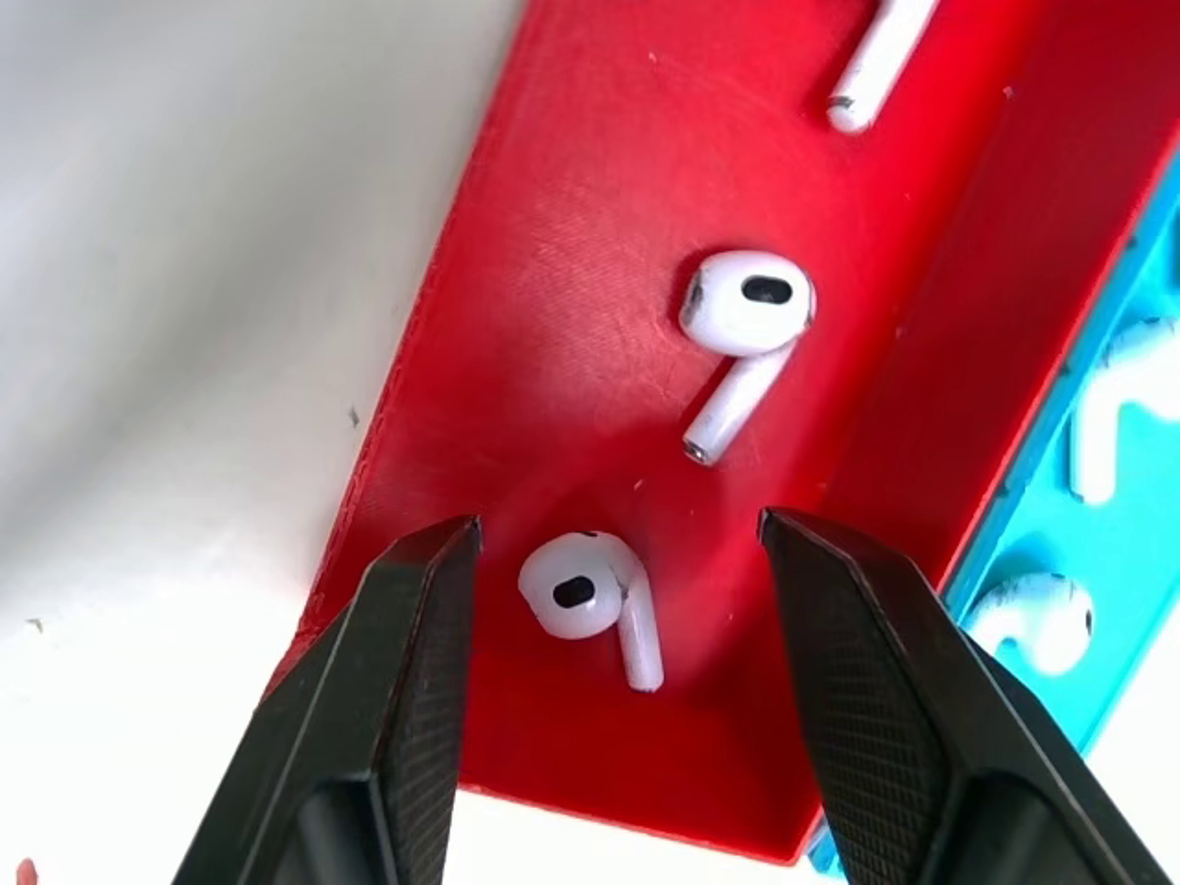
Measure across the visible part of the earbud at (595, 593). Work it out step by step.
Real size ≈ 2.4 cm
Edges: (535, 553), (656, 634)
Size in the image = sqrt((656 - 535)^2 + (634 - 553)^2) = 146 px
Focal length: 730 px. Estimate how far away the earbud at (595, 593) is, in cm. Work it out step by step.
Depth = focal length * real size / size in the image = 730 * 2.4 / 146 = 12.0 cm
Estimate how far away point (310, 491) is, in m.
0.111
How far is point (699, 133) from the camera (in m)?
0.103
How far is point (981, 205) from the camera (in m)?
0.107
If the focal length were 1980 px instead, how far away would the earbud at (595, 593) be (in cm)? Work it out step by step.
Depth = focal length * real size / size in the image = 1980 * 2.4 / 146 = 32.5 cm
